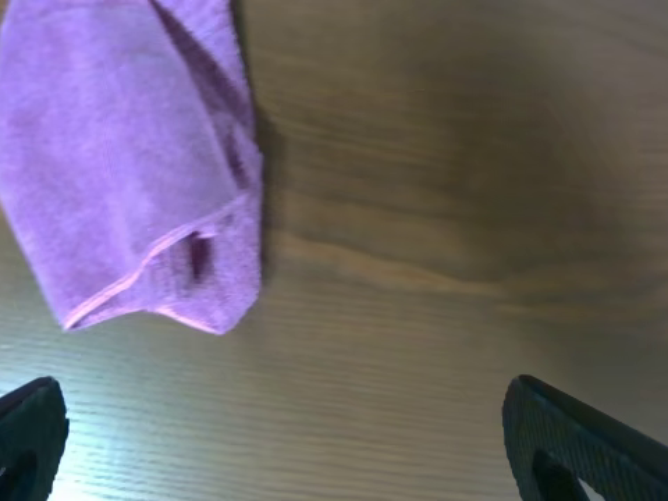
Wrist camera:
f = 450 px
**Give me the in-plane correction for aiming the gripper at the cloth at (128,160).**
0.076 metres to the left, then 0.017 metres up.

**Would moving the gripper 0.07 metres in its pointing direction leave it still before the cloth?**
Yep.

